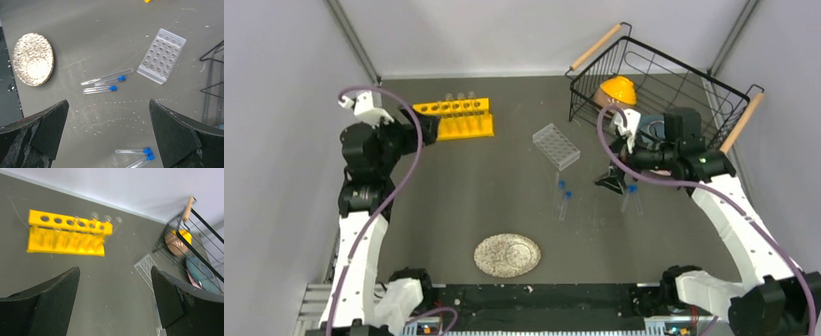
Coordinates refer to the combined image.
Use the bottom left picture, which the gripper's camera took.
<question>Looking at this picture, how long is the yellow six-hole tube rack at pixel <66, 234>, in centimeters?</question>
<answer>22.2 cm</answer>
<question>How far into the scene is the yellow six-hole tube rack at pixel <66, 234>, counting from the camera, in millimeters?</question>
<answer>429 mm</answer>
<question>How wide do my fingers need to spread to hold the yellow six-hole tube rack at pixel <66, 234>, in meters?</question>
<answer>0.116 m</answer>
